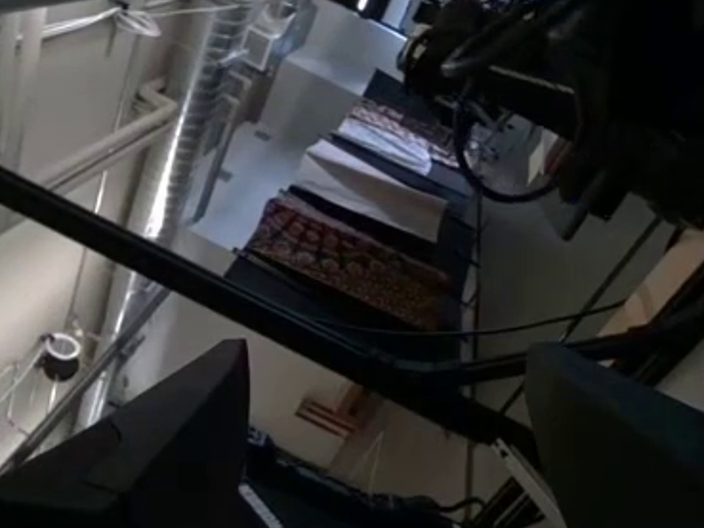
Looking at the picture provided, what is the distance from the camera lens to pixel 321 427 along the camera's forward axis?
5798mm

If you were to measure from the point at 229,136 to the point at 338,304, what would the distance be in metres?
2.576

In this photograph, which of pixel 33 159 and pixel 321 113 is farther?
pixel 321 113

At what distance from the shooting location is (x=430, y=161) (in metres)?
5.518

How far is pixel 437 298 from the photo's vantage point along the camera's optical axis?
151.30 inches

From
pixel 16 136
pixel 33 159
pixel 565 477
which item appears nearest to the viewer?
pixel 565 477

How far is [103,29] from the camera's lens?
373.0cm

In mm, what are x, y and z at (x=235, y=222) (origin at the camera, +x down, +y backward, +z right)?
(-385, -5703, -1074)

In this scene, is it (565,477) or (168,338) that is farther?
(168,338)

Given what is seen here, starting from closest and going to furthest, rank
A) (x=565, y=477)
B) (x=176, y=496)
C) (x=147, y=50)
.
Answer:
(x=176, y=496) < (x=565, y=477) < (x=147, y=50)

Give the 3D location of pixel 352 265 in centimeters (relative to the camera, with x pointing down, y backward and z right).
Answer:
(1.2, -389.4, -0.4)

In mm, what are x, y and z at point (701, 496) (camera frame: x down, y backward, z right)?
(24, -65, 36)

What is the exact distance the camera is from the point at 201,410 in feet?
0.255

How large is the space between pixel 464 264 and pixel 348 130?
1.818 m

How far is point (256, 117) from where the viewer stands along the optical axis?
5647mm

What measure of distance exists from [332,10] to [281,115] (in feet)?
3.334

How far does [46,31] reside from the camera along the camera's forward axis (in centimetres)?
315.9

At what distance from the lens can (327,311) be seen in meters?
3.701

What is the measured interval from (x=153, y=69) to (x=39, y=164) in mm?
1304

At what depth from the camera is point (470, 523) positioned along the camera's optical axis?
922 mm

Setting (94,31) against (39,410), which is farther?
(39,410)

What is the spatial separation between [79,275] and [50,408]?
1055 millimetres

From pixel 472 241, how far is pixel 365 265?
4.059 feet
